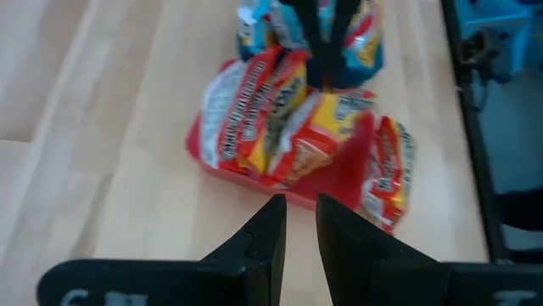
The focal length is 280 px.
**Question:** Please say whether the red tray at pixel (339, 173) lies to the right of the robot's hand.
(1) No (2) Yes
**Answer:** (2) Yes

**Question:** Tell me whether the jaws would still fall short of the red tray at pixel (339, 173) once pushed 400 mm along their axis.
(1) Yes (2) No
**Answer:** (2) No

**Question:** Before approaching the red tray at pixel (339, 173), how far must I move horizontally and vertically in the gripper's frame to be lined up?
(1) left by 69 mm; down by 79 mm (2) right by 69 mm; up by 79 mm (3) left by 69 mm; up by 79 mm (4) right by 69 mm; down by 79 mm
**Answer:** (4) right by 69 mm; down by 79 mm

